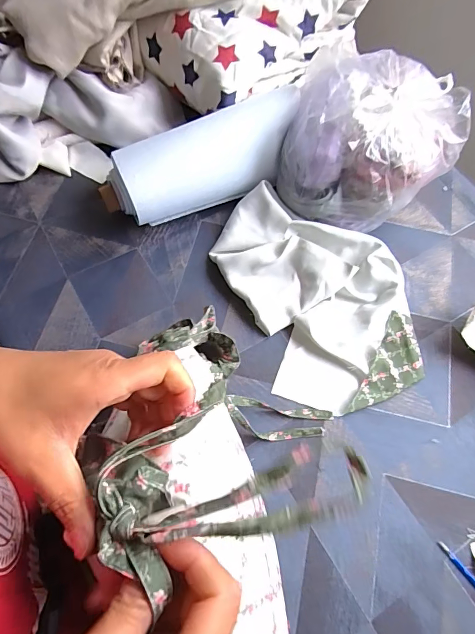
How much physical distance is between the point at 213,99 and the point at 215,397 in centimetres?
61.6

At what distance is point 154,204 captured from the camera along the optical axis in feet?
2.106

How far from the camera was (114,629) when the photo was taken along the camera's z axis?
0.166m

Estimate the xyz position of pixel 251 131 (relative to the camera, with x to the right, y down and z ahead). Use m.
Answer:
(0.021, -0.293, 0.633)

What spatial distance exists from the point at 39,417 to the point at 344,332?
487 millimetres

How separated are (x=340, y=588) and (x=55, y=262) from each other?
25.02 inches

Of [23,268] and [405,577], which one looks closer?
[405,577]

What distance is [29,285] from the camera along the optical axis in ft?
2.157

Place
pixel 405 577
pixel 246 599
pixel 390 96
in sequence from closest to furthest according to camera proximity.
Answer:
pixel 246 599 → pixel 405 577 → pixel 390 96

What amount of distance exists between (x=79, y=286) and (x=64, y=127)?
30.4 centimetres

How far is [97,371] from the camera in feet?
0.718

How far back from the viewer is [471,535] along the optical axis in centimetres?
51.0

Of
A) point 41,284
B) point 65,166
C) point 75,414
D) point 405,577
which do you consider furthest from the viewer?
point 65,166

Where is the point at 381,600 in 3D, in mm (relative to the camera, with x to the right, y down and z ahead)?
(179, 351, 477)

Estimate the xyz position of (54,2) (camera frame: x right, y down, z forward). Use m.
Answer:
(-0.290, -0.496, 0.638)

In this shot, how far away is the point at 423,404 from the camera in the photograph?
581 mm

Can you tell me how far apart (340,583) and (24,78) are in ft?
2.844

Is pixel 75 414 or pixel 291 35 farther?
pixel 291 35

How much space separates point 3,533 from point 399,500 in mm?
476

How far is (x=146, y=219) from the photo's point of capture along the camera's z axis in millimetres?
657

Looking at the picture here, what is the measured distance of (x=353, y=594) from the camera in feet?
1.569

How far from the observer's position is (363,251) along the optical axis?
663 mm

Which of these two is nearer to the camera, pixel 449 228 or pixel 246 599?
pixel 246 599
